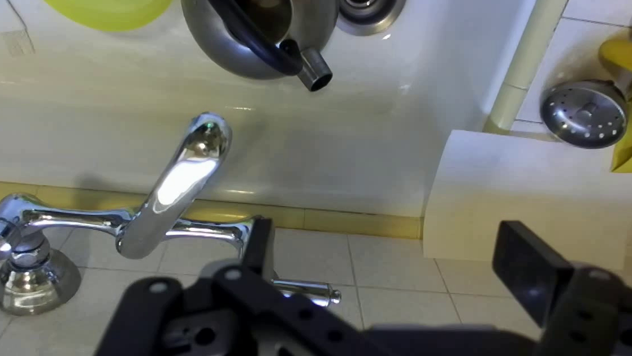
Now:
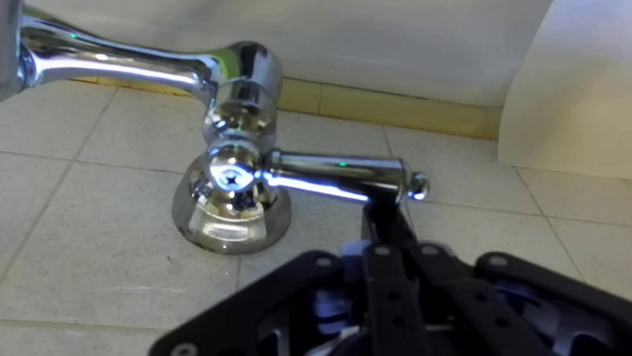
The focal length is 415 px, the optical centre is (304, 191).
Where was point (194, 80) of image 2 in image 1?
[232, 237]
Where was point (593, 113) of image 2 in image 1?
[483, 221]
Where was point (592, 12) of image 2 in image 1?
[465, 165]
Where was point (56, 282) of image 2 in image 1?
hidden
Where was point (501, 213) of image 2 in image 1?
[419, 292]
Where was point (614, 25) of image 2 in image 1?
[481, 171]
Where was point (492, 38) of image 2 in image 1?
[412, 176]
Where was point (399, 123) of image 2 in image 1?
[357, 231]
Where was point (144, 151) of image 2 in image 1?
[196, 263]
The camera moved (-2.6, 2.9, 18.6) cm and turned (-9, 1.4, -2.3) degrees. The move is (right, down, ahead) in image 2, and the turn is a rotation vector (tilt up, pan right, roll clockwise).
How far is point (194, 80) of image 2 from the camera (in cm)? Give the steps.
Match in image 1: (232, 237)
Lens distortion: small
Corrected for the turn = (232, 237) rotated by (9, -1.4, 2.3) degrees = (221, 169)
Parallax in y = 169 - 80 = 89 px
Pixels from centre = 169 - 191 = -22 px
Depth = (focal length × move down - pixels from centre × move ahead) / parallax = (415 × 2.9 - (-22) × 18.6) / 89 = (1203.5 - (-409.2)) / 89 = 1612.7 / 89 = 18.1 cm
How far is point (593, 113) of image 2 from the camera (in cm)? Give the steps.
Match in image 1: (483, 221)
Lens distortion: small
Corrected for the turn = (483, 221) rotated by (9, -1.4, 2.3) degrees = (471, 163)
Parallax in x = 471 - 593 = -122 px
Pixels from centre = 471 - 304 = 167 px
Depth = (focal length × move right - pixels from centre × move ahead) / parallax = (415 × (-2.6) - 167 × 18.6) / (-122) = (-1079 - 3106.2) / (-122) = -4185.2 / (-122) = 34.3 cm
